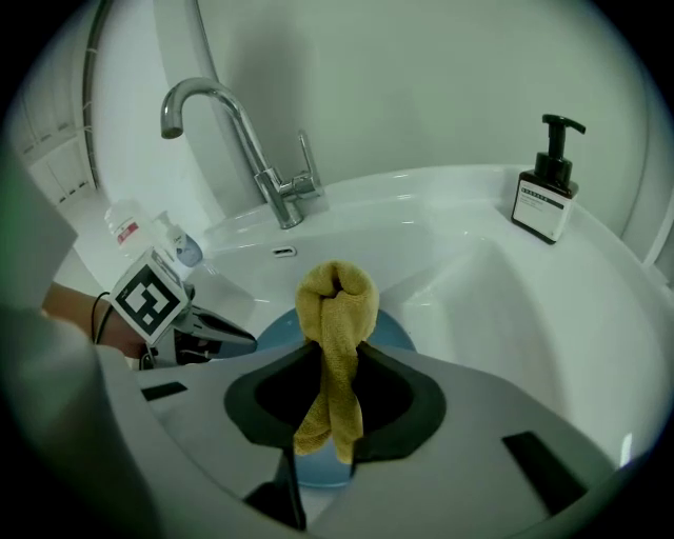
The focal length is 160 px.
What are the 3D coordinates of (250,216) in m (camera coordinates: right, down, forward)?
(-0.219, -0.126, 0.353)

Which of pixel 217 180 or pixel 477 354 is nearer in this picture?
pixel 477 354

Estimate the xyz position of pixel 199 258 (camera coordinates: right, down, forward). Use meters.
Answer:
(-0.398, -0.026, 0.369)

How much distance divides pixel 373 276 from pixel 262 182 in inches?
9.45

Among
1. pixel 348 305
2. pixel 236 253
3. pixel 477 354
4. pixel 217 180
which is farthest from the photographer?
pixel 217 180

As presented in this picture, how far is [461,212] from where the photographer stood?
196 mm

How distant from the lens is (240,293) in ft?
1.25

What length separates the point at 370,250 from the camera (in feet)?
0.73

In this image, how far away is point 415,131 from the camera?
0.908 feet

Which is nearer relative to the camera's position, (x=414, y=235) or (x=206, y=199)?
(x=414, y=235)

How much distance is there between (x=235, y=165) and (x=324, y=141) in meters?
0.31

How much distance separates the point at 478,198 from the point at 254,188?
62.8 centimetres

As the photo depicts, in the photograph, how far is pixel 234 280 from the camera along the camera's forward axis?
366 millimetres

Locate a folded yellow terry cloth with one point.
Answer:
[334,304]

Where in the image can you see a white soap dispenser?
(546, 196)

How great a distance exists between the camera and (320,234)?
233mm

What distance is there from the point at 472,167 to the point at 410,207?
0.459 ft

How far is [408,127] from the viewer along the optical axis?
27.7cm

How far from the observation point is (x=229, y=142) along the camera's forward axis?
0.37 metres
